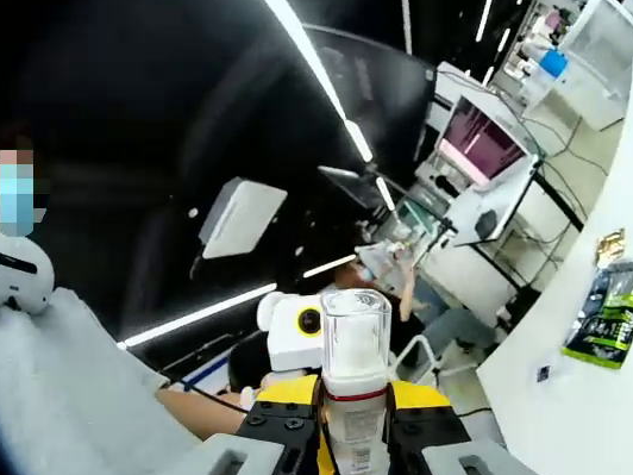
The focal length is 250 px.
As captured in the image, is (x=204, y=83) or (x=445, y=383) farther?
(x=204, y=83)

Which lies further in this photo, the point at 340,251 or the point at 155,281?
the point at 340,251

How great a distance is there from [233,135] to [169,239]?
46.83 inches

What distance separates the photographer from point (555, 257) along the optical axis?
1.184 meters

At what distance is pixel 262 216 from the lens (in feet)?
9.469

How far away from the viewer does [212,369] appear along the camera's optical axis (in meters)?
4.128

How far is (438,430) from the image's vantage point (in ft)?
0.174

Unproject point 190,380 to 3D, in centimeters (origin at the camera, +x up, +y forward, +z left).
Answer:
(-254.9, 375.8, 247.4)

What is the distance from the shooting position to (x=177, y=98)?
4.820 ft

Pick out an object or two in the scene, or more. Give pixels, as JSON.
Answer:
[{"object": "bottle", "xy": [353, 376]}, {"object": "sachet", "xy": [607, 310]}]

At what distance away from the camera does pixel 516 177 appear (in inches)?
18.15

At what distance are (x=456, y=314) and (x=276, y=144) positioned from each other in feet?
7.809

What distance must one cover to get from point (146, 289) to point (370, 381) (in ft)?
9.755

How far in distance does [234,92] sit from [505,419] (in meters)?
2.380

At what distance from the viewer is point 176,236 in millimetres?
2314

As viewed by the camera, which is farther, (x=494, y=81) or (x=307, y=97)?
(x=494, y=81)

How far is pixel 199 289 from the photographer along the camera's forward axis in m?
3.145

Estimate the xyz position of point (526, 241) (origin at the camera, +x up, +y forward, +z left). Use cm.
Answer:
(2.4, 157.8, -174.3)
